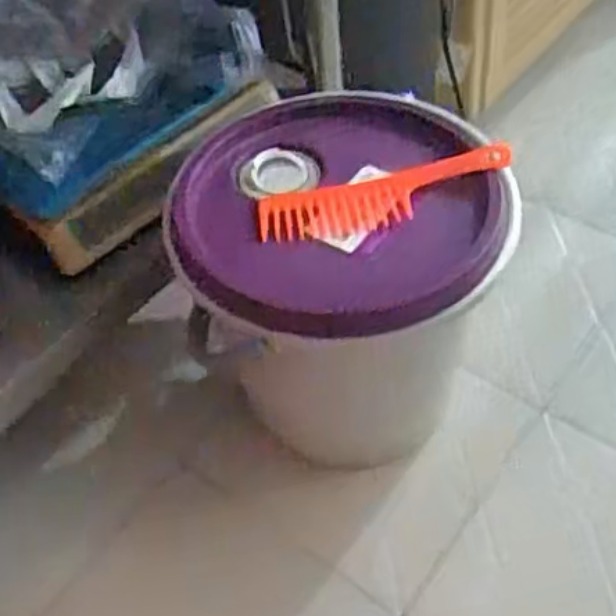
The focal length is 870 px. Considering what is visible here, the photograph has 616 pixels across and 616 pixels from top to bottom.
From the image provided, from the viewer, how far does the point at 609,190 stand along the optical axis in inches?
46.40

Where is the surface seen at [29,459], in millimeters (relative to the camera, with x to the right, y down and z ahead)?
(-305, 167, 960)

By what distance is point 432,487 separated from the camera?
0.950 m

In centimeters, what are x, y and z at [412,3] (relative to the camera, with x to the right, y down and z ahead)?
(13.6, -39.6, 112.9)

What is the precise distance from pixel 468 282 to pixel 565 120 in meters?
0.625

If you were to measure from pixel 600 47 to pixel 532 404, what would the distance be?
0.637 m

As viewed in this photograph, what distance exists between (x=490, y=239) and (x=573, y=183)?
1.669 ft

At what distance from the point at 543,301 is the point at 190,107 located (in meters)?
0.473

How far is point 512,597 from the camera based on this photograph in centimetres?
88.8

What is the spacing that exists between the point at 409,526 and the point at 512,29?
67.6cm

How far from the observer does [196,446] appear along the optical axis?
992mm

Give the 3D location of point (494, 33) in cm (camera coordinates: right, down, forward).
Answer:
(24.3, -35.6, 113.0)

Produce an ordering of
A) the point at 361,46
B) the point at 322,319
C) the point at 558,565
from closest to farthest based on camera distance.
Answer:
the point at 322,319 < the point at 558,565 < the point at 361,46

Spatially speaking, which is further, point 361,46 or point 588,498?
point 361,46

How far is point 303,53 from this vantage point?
1.164m

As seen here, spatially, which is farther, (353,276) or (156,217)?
(156,217)

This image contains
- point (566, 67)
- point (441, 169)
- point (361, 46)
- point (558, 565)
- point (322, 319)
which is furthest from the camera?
point (566, 67)

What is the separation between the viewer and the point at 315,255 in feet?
2.515

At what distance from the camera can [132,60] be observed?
94.4cm

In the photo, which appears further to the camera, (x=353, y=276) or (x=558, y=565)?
(x=558, y=565)

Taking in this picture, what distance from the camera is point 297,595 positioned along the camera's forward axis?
3.055 ft

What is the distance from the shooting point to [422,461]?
96.6cm

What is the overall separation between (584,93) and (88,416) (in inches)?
32.81
